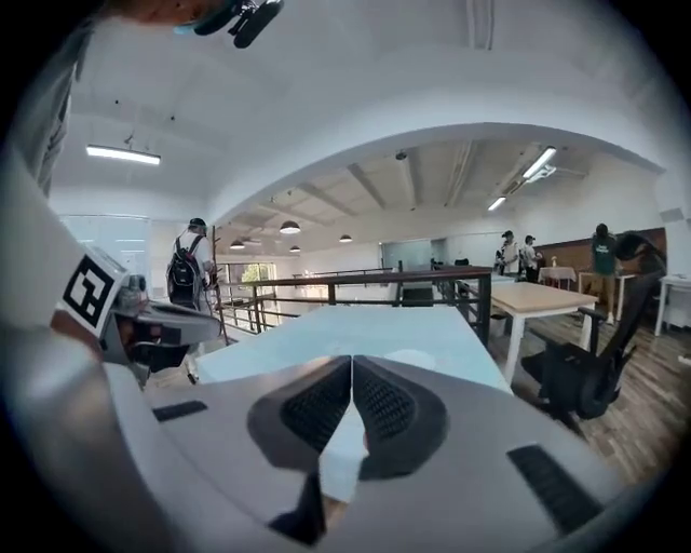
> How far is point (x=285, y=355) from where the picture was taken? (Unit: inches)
About 21.4 in
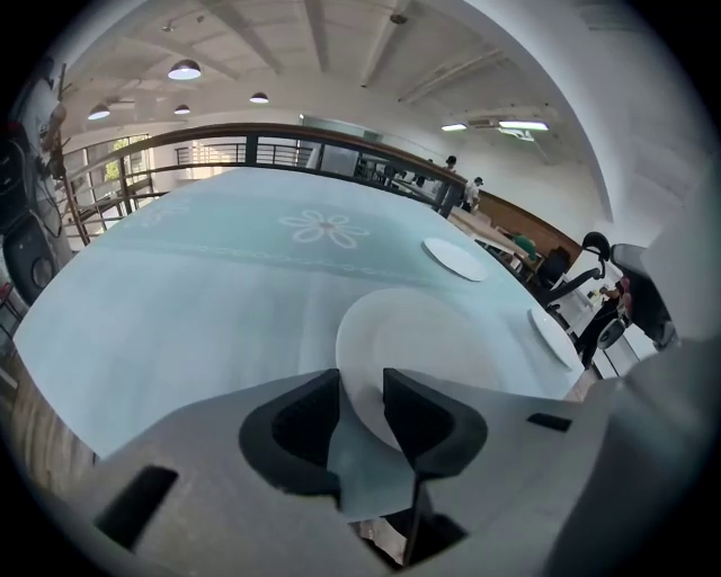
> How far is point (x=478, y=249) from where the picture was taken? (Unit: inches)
About 18.6 in
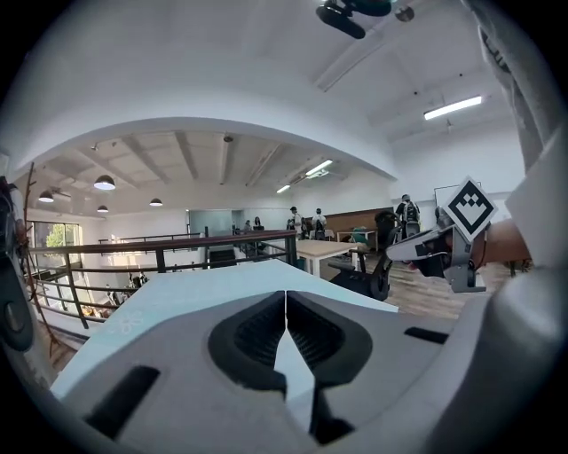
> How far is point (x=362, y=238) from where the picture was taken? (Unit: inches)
About 134.3 in
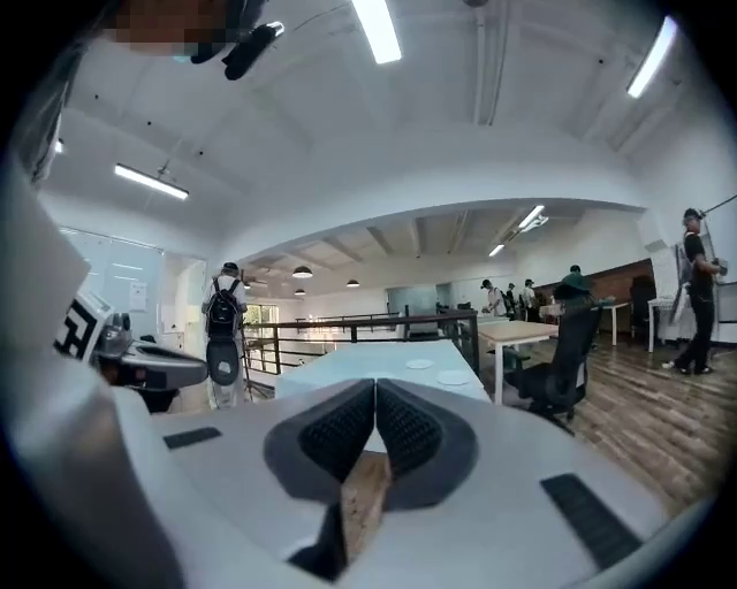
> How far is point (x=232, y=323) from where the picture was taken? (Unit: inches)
About 56.5 in
